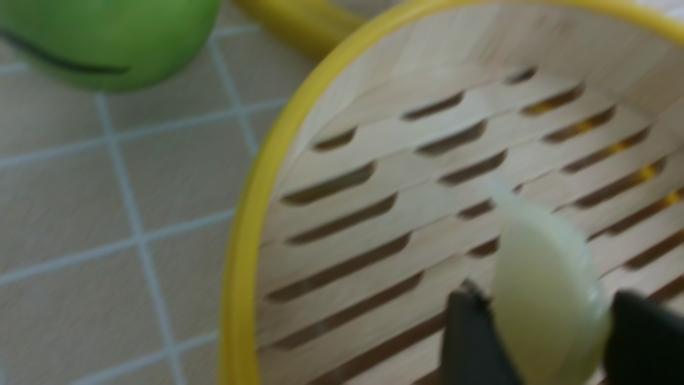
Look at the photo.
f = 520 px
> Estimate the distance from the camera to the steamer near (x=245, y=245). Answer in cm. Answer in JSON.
{"result_cm": 13.2}
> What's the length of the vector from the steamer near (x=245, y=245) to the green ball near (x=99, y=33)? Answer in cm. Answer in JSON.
{"result_cm": 8.8}
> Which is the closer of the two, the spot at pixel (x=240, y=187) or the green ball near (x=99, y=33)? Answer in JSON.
{"result": "green ball near (x=99, y=33)"}
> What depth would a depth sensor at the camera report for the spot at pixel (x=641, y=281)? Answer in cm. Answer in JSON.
{"result_cm": 20.0}
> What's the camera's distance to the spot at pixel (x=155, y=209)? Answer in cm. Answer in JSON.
{"result_cm": 19.5}
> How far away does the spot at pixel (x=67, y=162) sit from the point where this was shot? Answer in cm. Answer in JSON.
{"result_cm": 19.5}
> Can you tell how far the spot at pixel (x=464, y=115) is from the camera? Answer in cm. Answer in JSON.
{"result_cm": 21.3}
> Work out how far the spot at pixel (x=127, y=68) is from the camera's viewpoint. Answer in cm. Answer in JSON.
{"result_cm": 17.8}
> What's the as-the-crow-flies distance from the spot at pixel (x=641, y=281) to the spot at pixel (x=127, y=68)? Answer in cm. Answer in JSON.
{"result_cm": 20.5}
